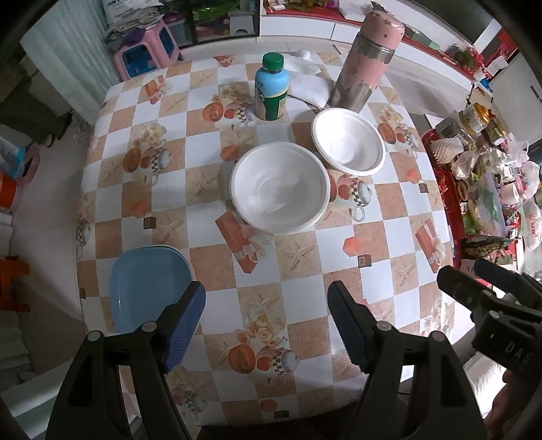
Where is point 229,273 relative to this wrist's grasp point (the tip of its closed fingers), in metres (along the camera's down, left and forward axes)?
(0.026, 0.051, 0.160)

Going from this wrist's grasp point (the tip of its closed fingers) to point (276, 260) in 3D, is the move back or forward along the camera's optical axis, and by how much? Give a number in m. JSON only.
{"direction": "forward", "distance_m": 0.166}

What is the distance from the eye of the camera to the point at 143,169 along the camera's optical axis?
1.013 ft

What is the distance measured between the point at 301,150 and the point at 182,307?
0.26 meters

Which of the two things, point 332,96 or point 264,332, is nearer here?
point 264,332

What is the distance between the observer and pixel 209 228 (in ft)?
0.98

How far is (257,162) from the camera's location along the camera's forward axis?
11.30 inches

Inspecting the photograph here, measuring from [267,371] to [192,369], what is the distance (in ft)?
0.39

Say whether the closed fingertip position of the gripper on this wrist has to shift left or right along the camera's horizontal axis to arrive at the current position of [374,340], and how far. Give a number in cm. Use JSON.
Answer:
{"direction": "right", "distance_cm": 4.2}

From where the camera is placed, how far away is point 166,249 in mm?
258

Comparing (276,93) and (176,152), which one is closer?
(276,93)

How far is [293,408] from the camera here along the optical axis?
25.4 cm

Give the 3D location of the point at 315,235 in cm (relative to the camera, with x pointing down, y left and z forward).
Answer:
(0.7, -7.4, 30.4)

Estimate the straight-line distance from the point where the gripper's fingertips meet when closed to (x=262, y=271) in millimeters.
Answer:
164

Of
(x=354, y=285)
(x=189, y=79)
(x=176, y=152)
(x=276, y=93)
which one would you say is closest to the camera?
(x=276, y=93)

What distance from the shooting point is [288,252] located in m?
0.30

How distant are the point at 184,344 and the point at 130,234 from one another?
0.28 meters

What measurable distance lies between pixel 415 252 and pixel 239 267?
0.31 metres

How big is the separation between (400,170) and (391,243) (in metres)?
0.15

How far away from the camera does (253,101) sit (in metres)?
0.34

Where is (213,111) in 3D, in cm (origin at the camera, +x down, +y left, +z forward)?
(-22.2, 9.8, 33.4)

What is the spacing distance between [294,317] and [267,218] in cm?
15.1

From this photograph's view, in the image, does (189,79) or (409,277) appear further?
(189,79)

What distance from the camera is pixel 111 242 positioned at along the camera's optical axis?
0.929 feet

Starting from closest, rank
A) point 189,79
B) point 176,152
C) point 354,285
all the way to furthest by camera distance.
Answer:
point 354,285, point 176,152, point 189,79

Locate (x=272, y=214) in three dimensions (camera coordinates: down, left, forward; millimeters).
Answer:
(-24, -10, 303)

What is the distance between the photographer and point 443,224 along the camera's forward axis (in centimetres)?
31.1
